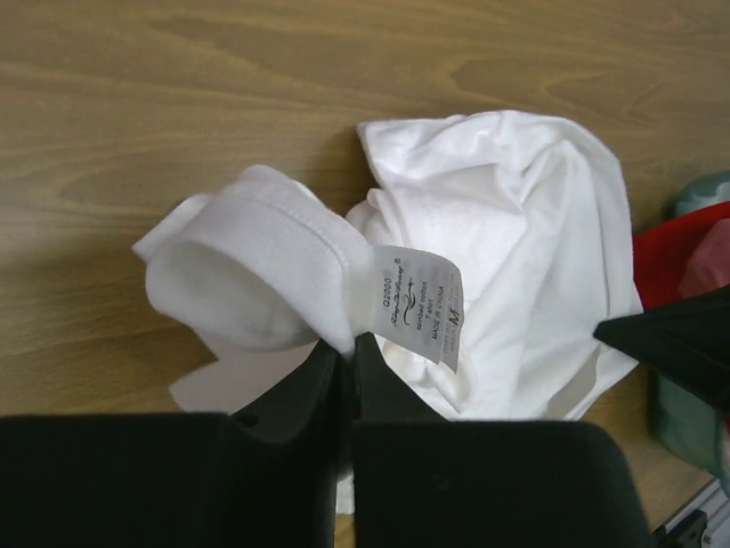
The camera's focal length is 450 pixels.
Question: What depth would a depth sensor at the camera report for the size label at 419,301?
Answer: 0.13 m

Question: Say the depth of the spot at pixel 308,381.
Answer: 0.10 m

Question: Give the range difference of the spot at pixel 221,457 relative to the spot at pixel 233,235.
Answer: -0.09 m

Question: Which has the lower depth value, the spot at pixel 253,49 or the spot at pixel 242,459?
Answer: The spot at pixel 242,459

